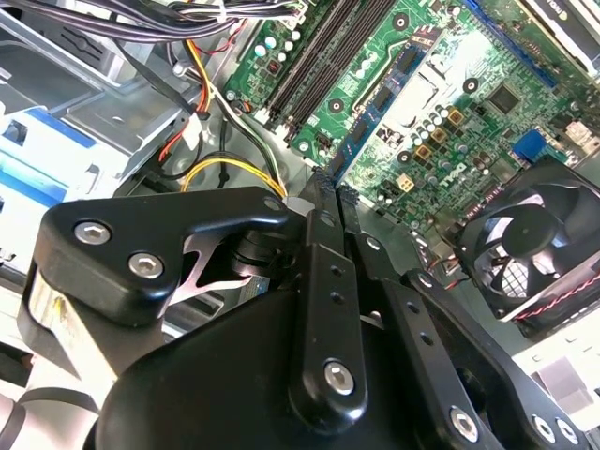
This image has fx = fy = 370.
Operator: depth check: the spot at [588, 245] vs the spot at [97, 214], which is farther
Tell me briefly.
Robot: the spot at [588, 245]
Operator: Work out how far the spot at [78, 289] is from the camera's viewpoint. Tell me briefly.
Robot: 7.2 cm from the camera.
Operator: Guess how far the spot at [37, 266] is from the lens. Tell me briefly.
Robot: About 7.5 cm from the camera.
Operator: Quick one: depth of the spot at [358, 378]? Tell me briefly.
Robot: Around 6.6 cm.
